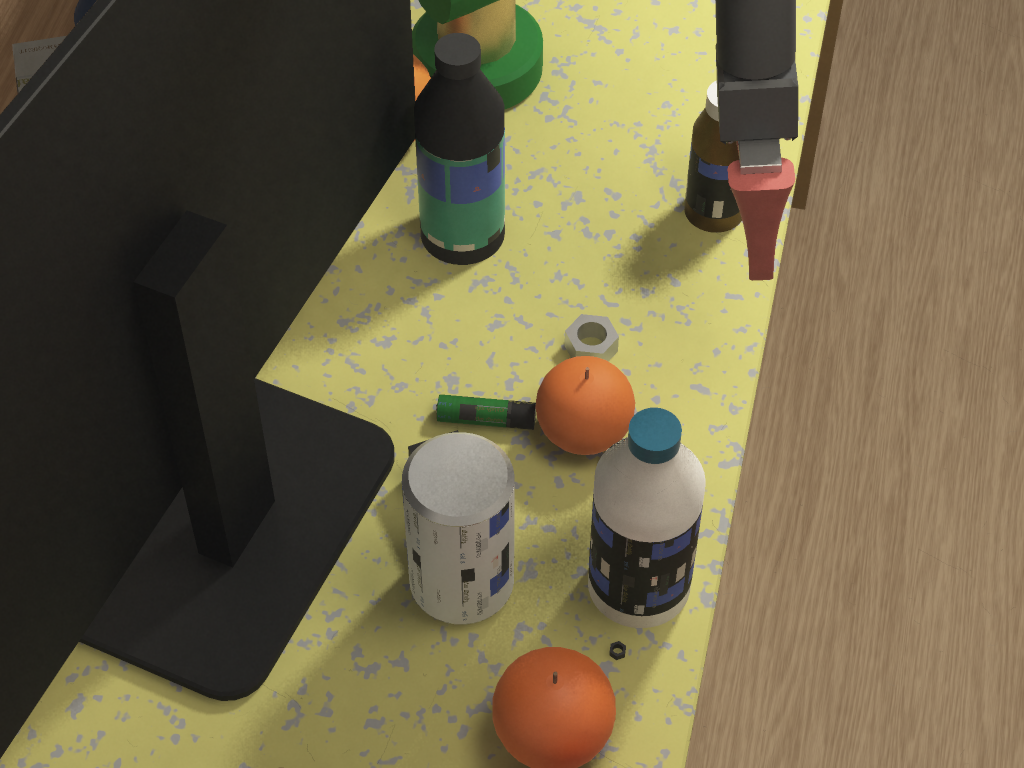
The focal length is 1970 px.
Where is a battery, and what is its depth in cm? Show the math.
Pixel: (486, 412)
Edges: (436, 407), (535, 416)
Size in pixels = √((535 − 436)² + (416 − 407)²) = 99 px
Physical size ≈ 6.6 cm
Depth = focal length × physical size ÷ size in pixels = 1970 × 6.6 ÷ 99 = 131.3 cm
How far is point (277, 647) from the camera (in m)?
1.209
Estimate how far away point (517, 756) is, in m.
1.143
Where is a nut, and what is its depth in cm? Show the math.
Pixel: (594, 330)
Edges: (565, 334), (618, 340)
Size in pixels = √((618 − 565)² + (340 − 334)²) = 53 px
Physical size ≈ 3.7 cm
Depth = focal length × physical size ÷ size in pixels = 1970 × 3.7 ÷ 53 = 137.5 cm
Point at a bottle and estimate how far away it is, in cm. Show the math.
Pixel: (460, 156)
Edges: (416, 149), (504, 149)
Size in pixels = 504 − 416 = 88 px
Physical size ≈ 5.9 cm
Depth = focal length × physical size ÷ size in pixels = 1970 × 5.9 ÷ 88 = 132.1 cm
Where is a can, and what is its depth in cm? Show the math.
Pixel: (459, 527)
Edges: (405, 528), (513, 528)
Size in pixels = 513 − 405 = 108 px
Physical size ≈ 6.4 cm
Depth = focal length × physical size ÷ size in pixels = 1970 × 6.4 ÷ 108 = 116.7 cm
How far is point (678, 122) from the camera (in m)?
1.487
